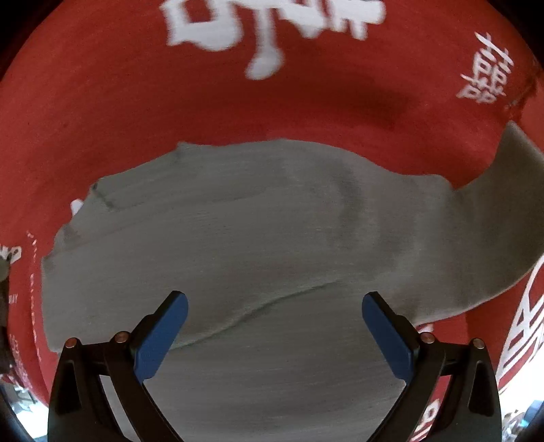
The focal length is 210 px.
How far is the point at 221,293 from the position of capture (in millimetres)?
160

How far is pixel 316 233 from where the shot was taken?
16.9 centimetres

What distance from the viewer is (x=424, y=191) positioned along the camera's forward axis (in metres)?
0.178

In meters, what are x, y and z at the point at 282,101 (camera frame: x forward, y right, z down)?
(0.195, 0.012, -0.135)

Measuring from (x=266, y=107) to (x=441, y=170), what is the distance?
21.8 cm

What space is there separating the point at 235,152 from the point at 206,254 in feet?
0.354

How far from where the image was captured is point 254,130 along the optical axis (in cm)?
21.5

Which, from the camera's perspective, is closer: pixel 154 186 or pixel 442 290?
pixel 442 290

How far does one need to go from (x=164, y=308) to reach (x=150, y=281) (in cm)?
10.5

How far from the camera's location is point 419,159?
18.9 centimetres

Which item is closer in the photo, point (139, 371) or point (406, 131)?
point (139, 371)

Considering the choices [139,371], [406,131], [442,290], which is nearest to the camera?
[139,371]

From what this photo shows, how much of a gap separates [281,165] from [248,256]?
0.094 meters

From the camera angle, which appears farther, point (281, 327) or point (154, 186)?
point (154, 186)

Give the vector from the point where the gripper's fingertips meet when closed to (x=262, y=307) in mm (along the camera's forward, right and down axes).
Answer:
(22, -6, 27)

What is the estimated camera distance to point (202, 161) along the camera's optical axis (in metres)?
0.206

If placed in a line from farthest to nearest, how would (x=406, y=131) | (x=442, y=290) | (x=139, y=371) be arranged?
(x=406, y=131) > (x=442, y=290) > (x=139, y=371)

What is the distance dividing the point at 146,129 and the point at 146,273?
15.4cm

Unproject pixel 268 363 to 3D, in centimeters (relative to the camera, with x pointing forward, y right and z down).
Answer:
(13.8, -0.2, 10.7)

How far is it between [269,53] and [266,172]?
0.392ft

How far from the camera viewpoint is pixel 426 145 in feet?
0.622

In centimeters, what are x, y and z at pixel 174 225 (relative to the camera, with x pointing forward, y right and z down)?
(18.5, -9.3, -0.1)

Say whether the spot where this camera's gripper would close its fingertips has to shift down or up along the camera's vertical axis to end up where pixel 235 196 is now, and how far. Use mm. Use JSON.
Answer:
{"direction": "up", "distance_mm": 64}

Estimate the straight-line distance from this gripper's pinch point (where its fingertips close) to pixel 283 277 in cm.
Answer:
3.0

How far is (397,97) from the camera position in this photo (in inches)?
7.40

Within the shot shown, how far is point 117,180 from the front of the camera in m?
0.211

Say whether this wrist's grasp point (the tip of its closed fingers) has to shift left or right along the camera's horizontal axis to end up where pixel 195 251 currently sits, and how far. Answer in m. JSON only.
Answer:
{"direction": "left", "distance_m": 0.066}
